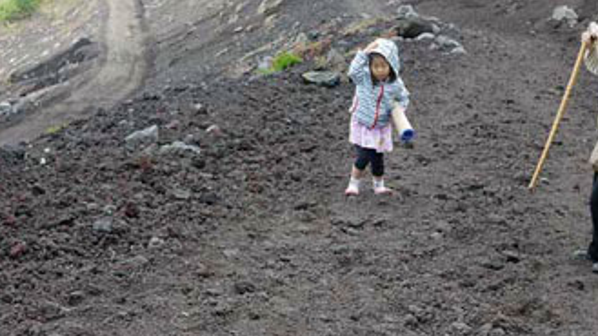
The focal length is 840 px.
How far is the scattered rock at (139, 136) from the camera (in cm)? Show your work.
Endpoints: (124, 141), (159, 131)
Physical span ≈ 39.3 cm
Apparent span = √((159 - 124)² + (141 - 131)²) = 36 px
Depth = focal length · physical span / apparent span = 840 · 39.3 / 36 = 917.0 cm
